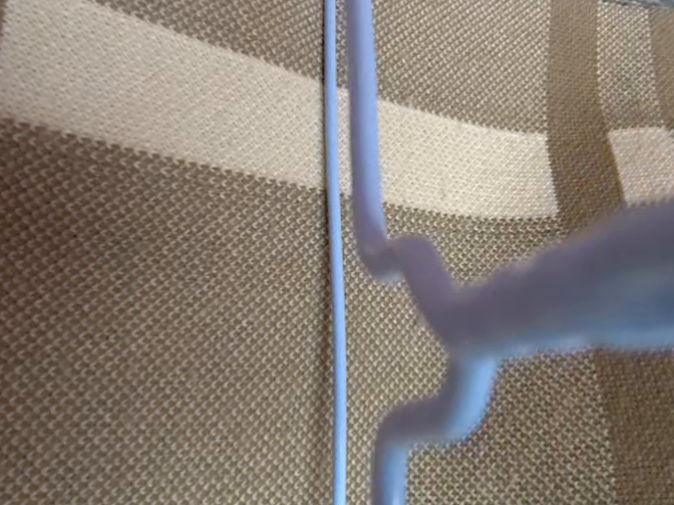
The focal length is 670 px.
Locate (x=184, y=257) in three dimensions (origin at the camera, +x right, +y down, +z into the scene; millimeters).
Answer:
(-37, 0, 173)

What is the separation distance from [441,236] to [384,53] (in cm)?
5.9

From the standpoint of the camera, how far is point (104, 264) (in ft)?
0.532

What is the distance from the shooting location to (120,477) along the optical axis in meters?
0.163

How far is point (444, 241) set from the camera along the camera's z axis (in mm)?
219

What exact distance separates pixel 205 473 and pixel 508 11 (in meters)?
0.179

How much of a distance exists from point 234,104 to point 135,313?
2.24 inches

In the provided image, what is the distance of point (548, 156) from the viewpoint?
24.8cm

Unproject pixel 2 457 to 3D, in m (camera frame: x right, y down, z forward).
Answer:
(-0.069, 0.039, 0.151)

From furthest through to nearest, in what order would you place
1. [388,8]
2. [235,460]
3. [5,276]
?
[388,8], [235,460], [5,276]

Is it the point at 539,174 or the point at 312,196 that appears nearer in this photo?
the point at 312,196

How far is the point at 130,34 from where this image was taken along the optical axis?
0.167 meters

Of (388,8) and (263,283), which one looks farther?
(388,8)

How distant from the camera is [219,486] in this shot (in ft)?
0.576

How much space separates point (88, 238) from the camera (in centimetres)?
16.1

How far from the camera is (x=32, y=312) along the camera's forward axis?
0.154 meters

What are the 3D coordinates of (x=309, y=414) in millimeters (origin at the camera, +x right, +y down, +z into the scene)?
(-7, 41, 190)

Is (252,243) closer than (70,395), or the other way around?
(70,395)

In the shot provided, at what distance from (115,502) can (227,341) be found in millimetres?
42

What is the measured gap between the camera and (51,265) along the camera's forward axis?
0.513ft

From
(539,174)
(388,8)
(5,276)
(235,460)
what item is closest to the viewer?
(5,276)

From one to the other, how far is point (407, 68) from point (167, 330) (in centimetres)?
10.7
